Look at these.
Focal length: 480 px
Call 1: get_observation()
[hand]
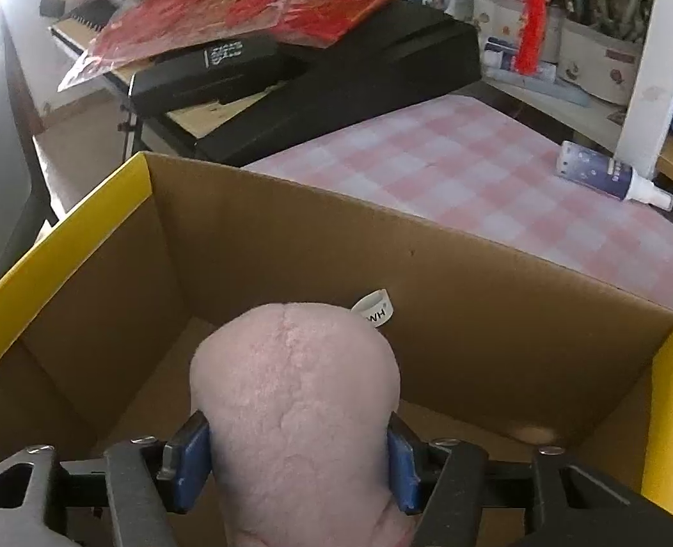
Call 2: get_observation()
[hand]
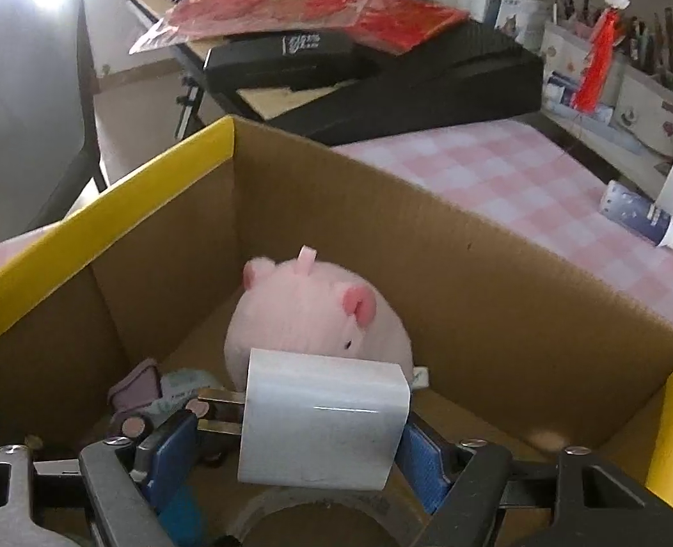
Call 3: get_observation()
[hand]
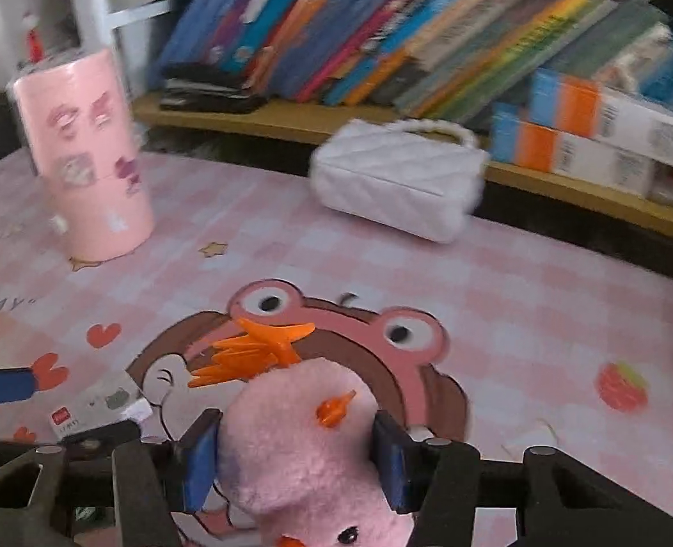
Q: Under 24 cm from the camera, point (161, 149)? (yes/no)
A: No
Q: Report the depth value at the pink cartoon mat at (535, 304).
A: About 30.7 cm
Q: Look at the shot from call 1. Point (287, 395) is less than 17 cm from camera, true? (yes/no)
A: Yes
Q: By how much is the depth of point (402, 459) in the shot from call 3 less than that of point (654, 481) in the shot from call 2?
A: 2.3 cm
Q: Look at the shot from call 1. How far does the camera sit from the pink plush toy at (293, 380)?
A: About 12.0 cm
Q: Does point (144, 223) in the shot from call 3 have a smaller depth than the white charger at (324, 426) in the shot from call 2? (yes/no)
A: No
